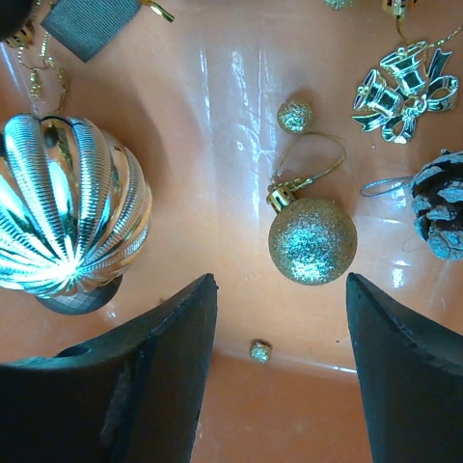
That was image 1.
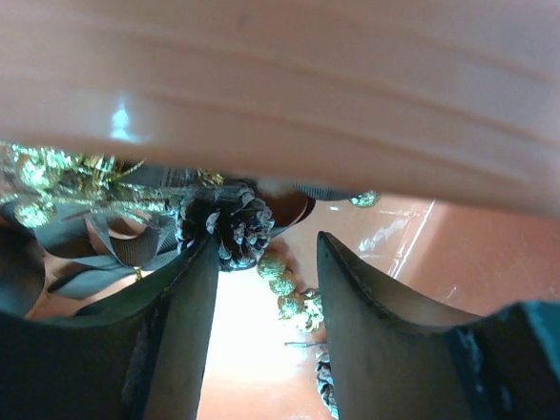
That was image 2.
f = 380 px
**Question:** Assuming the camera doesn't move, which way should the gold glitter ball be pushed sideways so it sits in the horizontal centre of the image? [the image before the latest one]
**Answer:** left

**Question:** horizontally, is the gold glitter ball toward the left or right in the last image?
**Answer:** left

